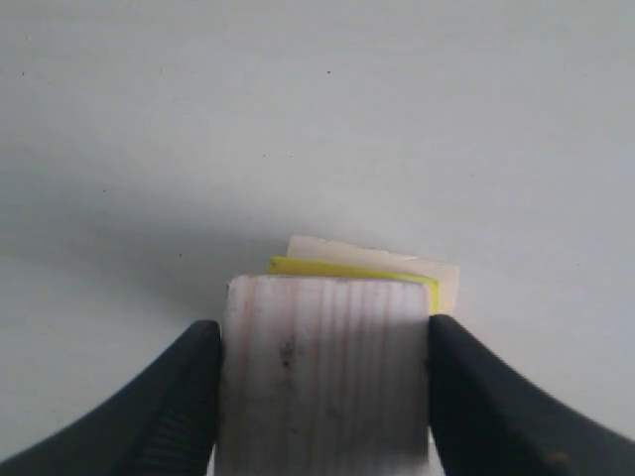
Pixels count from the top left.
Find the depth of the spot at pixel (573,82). ~28.7 centimeters.
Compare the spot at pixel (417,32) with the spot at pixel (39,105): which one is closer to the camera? The spot at pixel (417,32).
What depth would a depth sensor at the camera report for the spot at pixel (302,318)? ~10.7 centimeters.
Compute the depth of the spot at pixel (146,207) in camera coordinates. ~34.2 centimeters.
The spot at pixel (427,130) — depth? ~30.3 centimeters.
